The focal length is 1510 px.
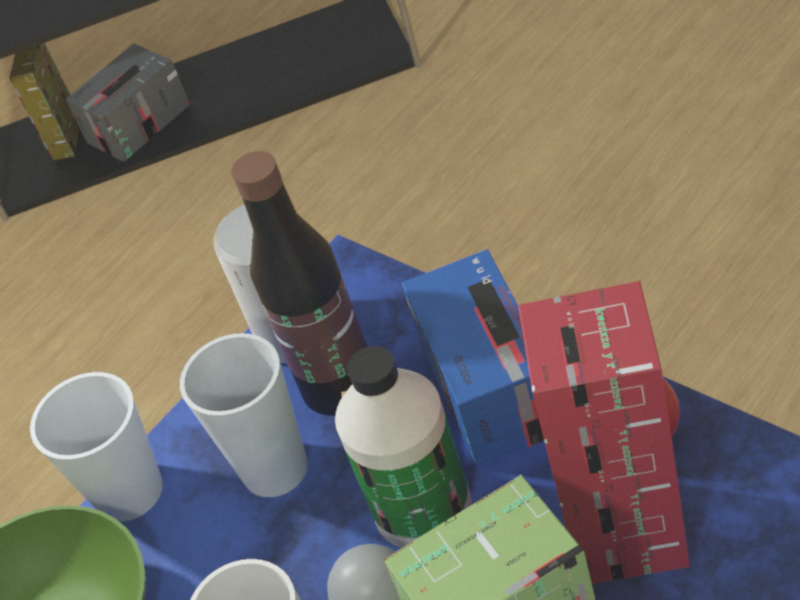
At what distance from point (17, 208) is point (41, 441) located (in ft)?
4.290

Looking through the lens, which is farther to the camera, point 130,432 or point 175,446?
point 175,446

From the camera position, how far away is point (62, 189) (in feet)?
7.576

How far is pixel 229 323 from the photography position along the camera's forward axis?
206.3cm

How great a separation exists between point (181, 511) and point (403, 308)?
0.236m

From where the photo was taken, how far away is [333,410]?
1.130m

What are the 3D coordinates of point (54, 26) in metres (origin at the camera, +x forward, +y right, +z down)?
(2.123, -0.485, -0.384)

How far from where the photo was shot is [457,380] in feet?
3.390

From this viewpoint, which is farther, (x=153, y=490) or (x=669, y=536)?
(x=153, y=490)

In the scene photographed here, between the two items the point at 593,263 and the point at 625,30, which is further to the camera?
the point at 625,30

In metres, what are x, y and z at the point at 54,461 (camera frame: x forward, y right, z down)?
(1.046, -0.239, 0.112)

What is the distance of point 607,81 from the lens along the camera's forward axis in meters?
2.222

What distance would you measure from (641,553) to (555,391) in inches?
7.18

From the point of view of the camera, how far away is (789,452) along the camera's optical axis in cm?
102.7

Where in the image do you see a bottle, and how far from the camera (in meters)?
(400,447), 0.956 meters

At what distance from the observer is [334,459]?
3.632 feet

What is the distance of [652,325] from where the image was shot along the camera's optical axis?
190.1 centimetres

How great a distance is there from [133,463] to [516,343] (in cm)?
28.3
